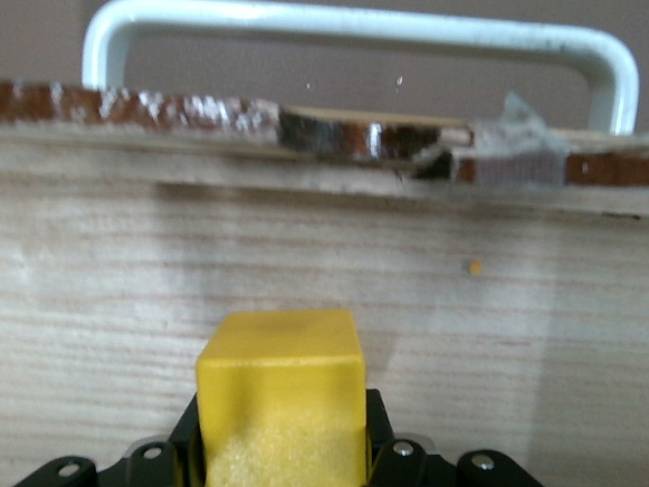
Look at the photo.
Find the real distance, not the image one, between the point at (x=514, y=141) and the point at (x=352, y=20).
6.0 centimeters.

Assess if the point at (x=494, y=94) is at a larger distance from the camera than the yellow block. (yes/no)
Yes.

